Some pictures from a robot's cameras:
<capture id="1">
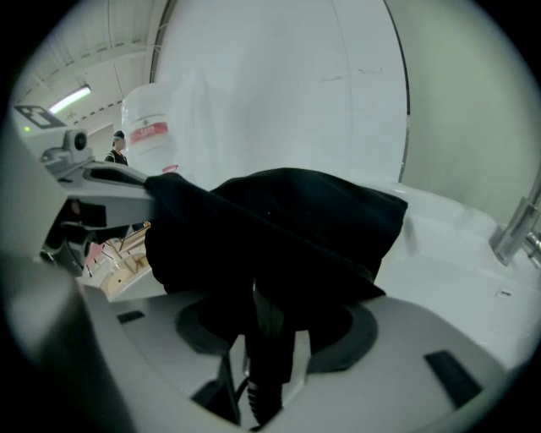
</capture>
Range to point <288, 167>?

I'd say 0.307 meters.

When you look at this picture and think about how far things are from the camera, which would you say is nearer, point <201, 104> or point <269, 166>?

Point <269, 166> is nearer the lens.

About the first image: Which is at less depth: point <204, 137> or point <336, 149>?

The closer one is point <336, 149>.

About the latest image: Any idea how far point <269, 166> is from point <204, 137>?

The distance is about 0.491 meters.

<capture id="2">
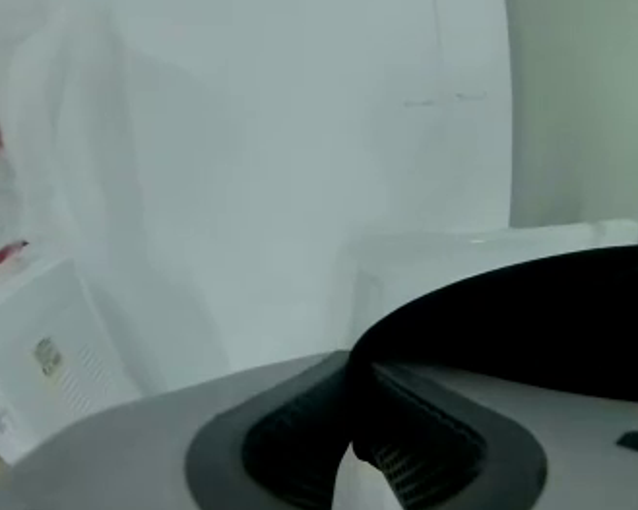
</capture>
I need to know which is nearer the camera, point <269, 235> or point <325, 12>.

Point <325, 12> is closer.

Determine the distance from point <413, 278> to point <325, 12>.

That's roughly 0.414 meters.

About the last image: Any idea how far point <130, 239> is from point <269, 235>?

Looks like 0.343 meters.

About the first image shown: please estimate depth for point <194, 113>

About 0.547 meters.

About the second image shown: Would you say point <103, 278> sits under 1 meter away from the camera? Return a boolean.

True

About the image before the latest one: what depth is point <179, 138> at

Somewhere near 0.570 meters.

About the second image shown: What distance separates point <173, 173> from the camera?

The depth is 0.496 meters.

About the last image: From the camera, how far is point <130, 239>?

Point <130, 239> sits about 0.596 meters away.

